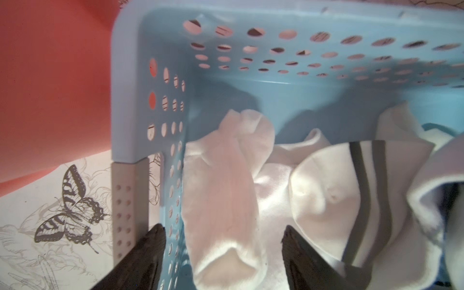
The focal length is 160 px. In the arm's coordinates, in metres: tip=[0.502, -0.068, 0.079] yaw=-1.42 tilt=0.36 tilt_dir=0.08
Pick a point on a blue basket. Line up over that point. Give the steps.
Blue basket: at (125, 87)
Spot straight below the gripper: (224, 234)
Error right in the picture ≈ -0.039 m
Error up in the picture ≈ 0.074 m
Picture right, in the arm's axes = (cos(yaw), sin(yaw)) = (cos(-1.42), sin(-1.42)) = (0.150, -0.989)
Picture up, in the arm's axes = (-sin(yaw), cos(yaw)) = (0.989, 0.150)
Move = error right × picture right + error up × picture up = -0.039 × (0.150, -0.989) + 0.074 × (0.989, 0.150) = (0.067, 0.050) m
Goal = tip + move = (0.502, -0.068) + (0.067, 0.050) = (0.569, -0.018) m
Distance to move = √(0.067² + 0.050²) = 0.084 m
Lined up before the move (within 0.02 m)? 0.084 ≥ 0.02, so no
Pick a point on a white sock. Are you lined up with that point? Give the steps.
White sock: at (221, 176)
Spot straight below the gripper: (224, 234)
Error right in the picture ≈ -0.002 m
Error up in the picture ≈ 0.028 m
Picture right, in the arm's axes = (cos(yaw), sin(yaw)) = (cos(-1.42), sin(-1.42)) = (0.150, -0.989)
Picture up, in the arm's axes = (-sin(yaw), cos(yaw)) = (0.989, 0.150)
Move = error right × picture right + error up × picture up = -0.002 × (0.150, -0.989) + 0.028 × (0.989, 0.150) = (0.027, 0.006) m
Goal = tip + move = (0.502, -0.068) + (0.027, 0.006) = (0.529, -0.062) m
Distance to move = √(0.027² + 0.006²) = 0.028 m
Lined up (within 0.02 m)? 0.028 ≥ 0.02, so no
